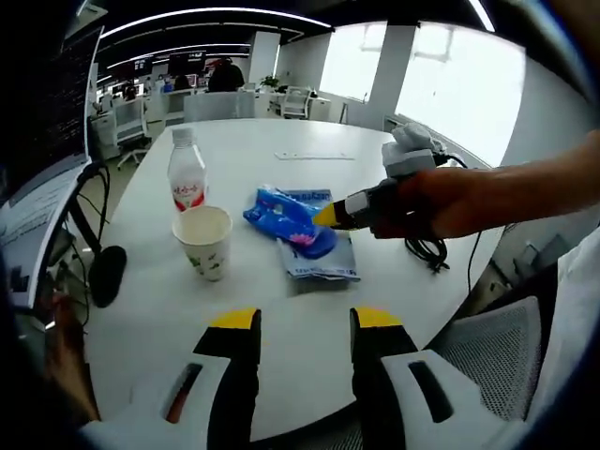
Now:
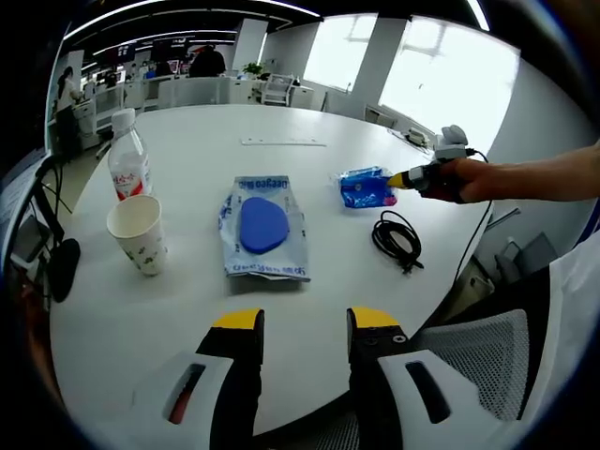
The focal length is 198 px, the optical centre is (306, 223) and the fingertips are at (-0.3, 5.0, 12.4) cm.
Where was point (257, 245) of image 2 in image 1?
[312, 250]
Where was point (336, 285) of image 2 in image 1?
[379, 284]
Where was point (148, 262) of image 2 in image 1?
[214, 268]
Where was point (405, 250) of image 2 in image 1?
[434, 253]
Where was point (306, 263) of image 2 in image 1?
[354, 266]
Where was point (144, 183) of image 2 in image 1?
[205, 194]
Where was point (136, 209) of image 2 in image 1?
[206, 218]
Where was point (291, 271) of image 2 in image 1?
[344, 272]
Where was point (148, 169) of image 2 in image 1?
[209, 181]
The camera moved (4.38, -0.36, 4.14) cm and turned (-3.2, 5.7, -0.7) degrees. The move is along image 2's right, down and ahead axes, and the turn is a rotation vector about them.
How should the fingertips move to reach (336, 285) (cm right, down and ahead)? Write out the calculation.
Same point in image 1: (379, 284)
Lens distortion: too large to triangulate
Depth ≈ 25.2 cm
Right of the camera ≈ 4.0 cm
Down from the camera ≈ 8.3 cm
Offset = (right, down, depth) - fingertips = (4.0, 8.3, 25.2) - (-0.3, 5.0, 12.4) = (4.3, 3.3, 12.8) cm
Between the fingers? no
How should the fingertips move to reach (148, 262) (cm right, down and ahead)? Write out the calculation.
Same point in image 1: (214, 268)
Lens distortion: too large to triangulate
Depth ≈ 16.5 cm
Right of the camera ≈ -17.5 cm
Down from the camera ≈ 4.4 cm
Offset = (right, down, depth) - fingertips = (-17.5, 4.4, 16.5) - (-0.3, 5.0, 12.4) = (-17.2, -0.6, 4.1) cm
Between the fingers? no
